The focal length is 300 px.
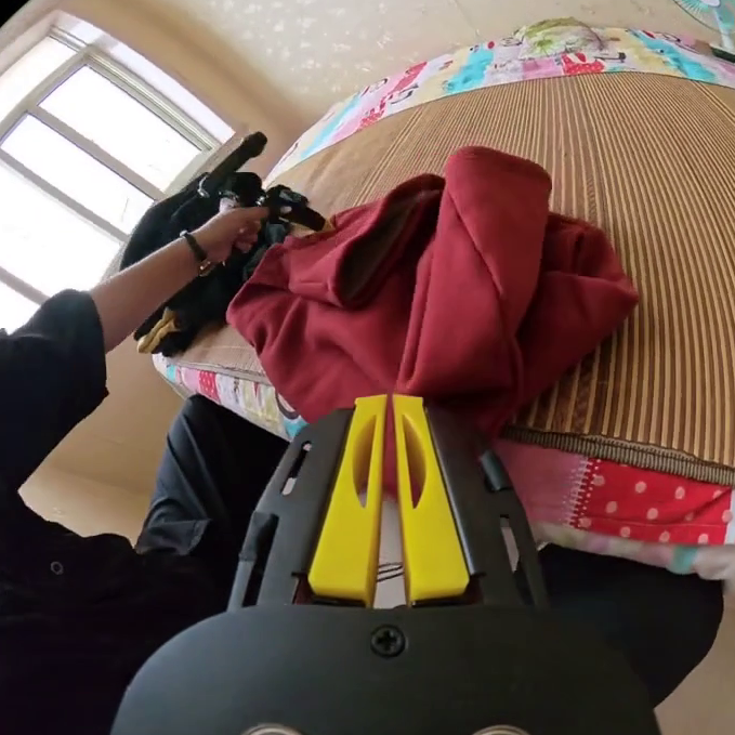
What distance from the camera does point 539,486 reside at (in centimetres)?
17.2

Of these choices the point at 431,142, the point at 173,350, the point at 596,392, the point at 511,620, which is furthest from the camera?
the point at 173,350

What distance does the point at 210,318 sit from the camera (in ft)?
2.103

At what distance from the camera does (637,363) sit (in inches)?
6.43

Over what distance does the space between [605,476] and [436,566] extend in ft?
0.550

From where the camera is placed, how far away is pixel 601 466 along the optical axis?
15.3 centimetres

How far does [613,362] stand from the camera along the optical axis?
17.4 centimetres

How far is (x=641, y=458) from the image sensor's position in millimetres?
137

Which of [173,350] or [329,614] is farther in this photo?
[173,350]

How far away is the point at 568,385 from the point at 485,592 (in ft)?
0.610

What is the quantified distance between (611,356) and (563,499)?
4.28 inches

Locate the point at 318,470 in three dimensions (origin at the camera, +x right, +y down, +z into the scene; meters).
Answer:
(-0.014, 0.029, 0.083)

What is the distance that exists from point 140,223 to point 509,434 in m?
0.794

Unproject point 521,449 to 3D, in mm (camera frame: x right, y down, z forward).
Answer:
(107, 56, 189)

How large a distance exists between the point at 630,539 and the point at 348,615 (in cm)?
19.9

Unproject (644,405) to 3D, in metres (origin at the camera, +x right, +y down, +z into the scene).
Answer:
(0.186, 0.020, 0.150)

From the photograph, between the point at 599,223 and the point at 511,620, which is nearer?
the point at 511,620

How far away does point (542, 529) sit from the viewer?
0.531 ft

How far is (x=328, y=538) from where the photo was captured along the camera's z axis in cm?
6.4

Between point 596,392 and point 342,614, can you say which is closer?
point 342,614

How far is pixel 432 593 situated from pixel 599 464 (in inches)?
6.73

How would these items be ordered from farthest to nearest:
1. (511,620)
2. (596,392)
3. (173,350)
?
(173,350) → (596,392) → (511,620)

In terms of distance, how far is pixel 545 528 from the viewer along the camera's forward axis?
161mm
